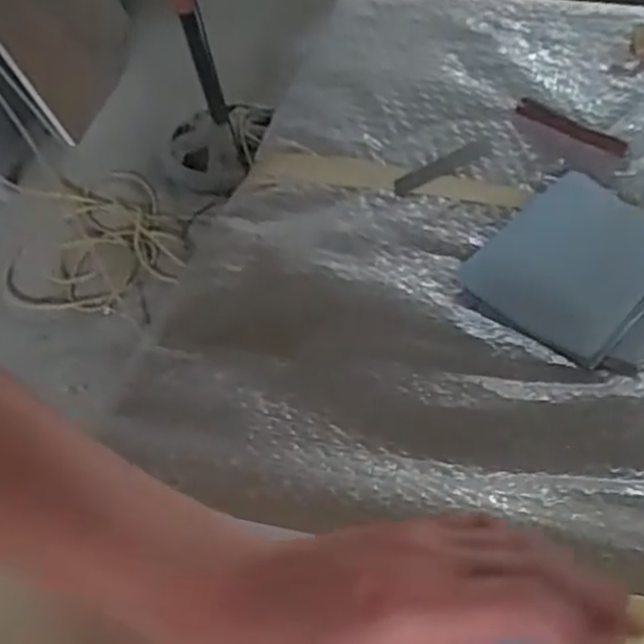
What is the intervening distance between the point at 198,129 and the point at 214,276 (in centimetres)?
178.2

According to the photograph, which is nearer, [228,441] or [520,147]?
[228,441]

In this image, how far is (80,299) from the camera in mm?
1836

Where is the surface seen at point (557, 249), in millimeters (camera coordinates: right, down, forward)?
(168, -52, 475)

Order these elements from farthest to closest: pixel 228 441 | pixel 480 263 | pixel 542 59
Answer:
pixel 542 59, pixel 480 263, pixel 228 441

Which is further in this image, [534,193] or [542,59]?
[542,59]

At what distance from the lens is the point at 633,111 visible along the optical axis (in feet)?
1.92

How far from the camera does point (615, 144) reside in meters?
0.55

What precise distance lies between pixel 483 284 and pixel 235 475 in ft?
0.69

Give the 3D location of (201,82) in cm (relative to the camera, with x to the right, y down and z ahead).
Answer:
(-29.5, -61.5, 209.2)

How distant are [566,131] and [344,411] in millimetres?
329

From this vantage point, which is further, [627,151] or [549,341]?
[627,151]

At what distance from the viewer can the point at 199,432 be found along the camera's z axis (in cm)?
41.7

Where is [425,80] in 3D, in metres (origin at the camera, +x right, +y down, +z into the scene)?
(0.099, -0.212, 0.658)

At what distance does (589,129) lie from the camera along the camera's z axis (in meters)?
0.57

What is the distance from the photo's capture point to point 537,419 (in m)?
0.39

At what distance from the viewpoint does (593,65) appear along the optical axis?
0.64m

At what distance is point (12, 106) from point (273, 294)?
1693 mm

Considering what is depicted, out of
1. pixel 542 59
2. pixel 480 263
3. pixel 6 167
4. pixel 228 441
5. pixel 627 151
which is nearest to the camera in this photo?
pixel 228 441

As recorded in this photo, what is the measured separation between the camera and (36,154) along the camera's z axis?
2.00 metres

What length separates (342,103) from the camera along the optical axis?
0.64 m

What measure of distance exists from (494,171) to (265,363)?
9.93 inches

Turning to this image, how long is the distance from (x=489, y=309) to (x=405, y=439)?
0.12 metres
